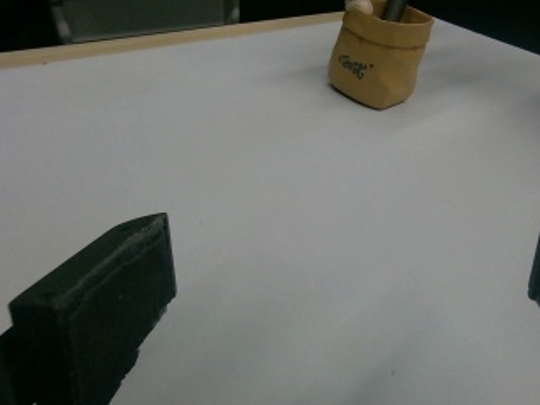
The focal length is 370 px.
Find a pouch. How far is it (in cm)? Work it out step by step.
Location: (382, 56)
Edge pixels: (337, 39), (420, 63)
Size in pixels = sqrt((420 - 337)**2 + (63 - 39)**2) = 86 px
True size ~ 7.8 cm
Distance = focal length * true size / size in pixels = 370 * 7.8 / 86 = 33.6 cm
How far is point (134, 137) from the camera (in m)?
0.260
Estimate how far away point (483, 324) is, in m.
0.185
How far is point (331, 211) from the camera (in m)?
0.231
